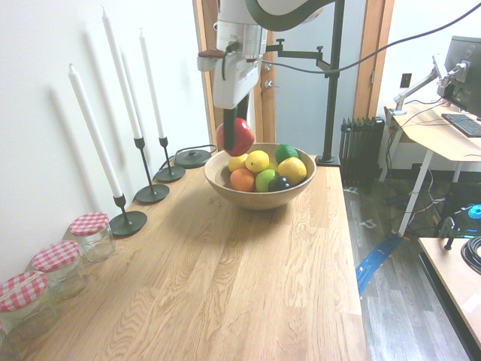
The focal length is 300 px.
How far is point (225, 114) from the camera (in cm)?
55.3
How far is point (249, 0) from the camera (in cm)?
38.1
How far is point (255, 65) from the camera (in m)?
0.600
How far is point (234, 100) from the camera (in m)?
0.491
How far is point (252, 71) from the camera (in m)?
0.576
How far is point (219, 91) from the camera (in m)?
0.482
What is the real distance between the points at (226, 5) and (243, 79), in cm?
11.5
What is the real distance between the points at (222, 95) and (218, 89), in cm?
1.2
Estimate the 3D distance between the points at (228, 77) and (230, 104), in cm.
4.3
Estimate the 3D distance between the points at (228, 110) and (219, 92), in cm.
6.6
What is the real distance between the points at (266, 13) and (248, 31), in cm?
11.0
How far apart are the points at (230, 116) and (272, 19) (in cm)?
20.3
